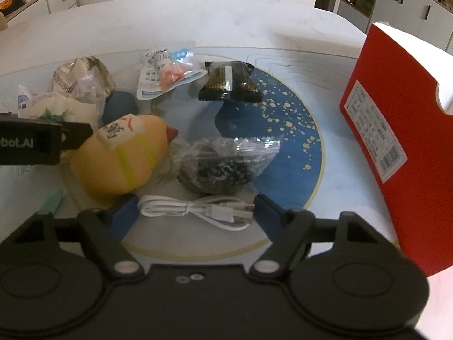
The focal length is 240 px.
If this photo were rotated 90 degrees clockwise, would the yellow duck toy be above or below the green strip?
below
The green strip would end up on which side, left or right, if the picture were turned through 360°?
left
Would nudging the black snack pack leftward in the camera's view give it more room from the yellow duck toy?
no
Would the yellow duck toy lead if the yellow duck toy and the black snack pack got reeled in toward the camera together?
yes
